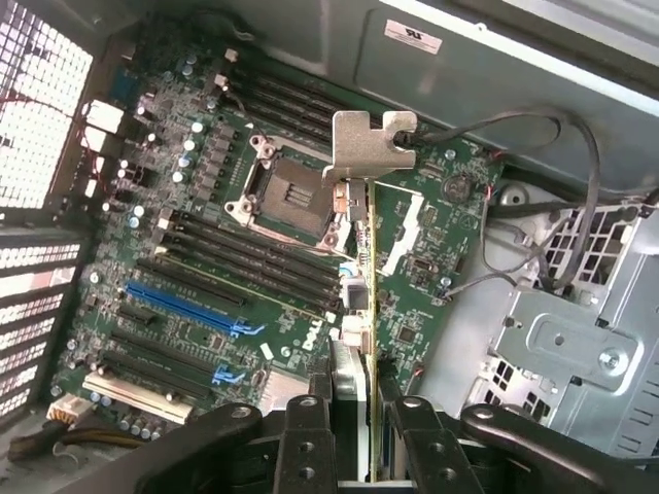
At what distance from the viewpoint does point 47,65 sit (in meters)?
0.243

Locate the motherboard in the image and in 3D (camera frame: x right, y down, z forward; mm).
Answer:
[427, 273], at (80, 17, 325)

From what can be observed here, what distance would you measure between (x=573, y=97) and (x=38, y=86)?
0.302 metres

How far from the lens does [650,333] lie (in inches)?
9.89

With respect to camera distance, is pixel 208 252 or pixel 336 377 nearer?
pixel 336 377

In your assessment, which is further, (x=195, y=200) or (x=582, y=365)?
(x=195, y=200)

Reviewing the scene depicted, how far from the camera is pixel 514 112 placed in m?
0.230

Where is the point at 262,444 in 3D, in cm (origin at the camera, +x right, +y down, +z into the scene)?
(-1.6, 4.5, 9.5)

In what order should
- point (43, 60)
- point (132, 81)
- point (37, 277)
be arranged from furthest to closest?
point (132, 81)
point (37, 277)
point (43, 60)

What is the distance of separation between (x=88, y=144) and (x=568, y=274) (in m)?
0.321

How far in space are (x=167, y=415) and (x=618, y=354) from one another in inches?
12.73

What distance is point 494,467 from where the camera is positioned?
9.5 cm

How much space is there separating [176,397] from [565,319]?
292 mm

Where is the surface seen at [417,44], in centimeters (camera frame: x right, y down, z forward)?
(4.8, -11.1, 21.6)

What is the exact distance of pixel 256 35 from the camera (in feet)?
0.962

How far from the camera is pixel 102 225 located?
32.2 centimetres

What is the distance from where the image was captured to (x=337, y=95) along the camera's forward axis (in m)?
0.316

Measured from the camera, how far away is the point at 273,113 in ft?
1.039
